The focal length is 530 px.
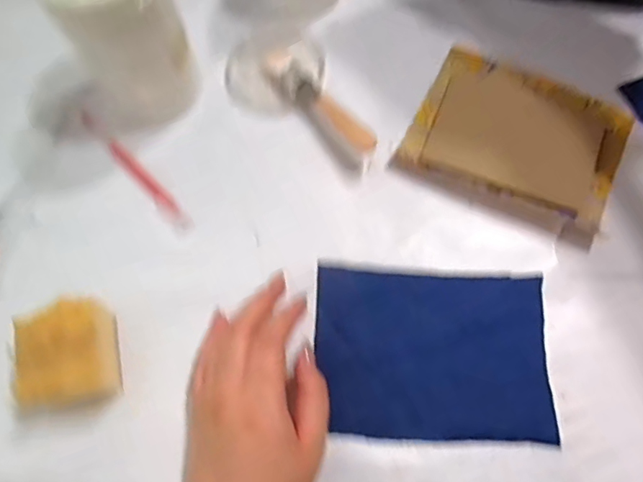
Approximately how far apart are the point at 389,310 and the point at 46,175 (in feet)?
1.003

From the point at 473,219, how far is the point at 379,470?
8.10 inches

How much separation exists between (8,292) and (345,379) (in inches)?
10.57

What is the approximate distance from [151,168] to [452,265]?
0.259 metres

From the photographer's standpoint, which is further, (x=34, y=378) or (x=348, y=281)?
(x=348, y=281)

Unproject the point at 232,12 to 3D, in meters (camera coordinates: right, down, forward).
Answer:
(-0.082, -0.212, 0.491)

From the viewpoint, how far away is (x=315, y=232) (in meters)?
0.432

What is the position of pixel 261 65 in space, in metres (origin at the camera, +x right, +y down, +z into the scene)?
(-0.054, -0.158, 0.473)

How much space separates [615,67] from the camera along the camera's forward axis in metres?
0.463

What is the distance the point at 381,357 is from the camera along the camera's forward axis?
1.266 ft

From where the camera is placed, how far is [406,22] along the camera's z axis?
18.68 inches

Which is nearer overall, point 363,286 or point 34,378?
point 34,378

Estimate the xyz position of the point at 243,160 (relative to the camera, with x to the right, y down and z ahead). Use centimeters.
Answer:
(-6.6, -6.9, 45.1)

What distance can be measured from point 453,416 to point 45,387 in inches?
10.98

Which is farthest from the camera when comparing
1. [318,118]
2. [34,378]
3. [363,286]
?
[318,118]

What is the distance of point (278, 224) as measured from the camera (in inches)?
17.05

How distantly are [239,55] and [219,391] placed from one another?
0.302 metres

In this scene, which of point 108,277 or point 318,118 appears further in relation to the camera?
point 318,118

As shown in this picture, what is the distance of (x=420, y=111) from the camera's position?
1.506 feet

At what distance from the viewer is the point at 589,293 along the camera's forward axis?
15.93 inches

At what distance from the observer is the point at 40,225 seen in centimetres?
42.6

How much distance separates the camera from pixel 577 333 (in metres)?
0.397

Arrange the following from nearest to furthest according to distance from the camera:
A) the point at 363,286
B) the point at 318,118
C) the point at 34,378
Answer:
the point at 34,378, the point at 363,286, the point at 318,118
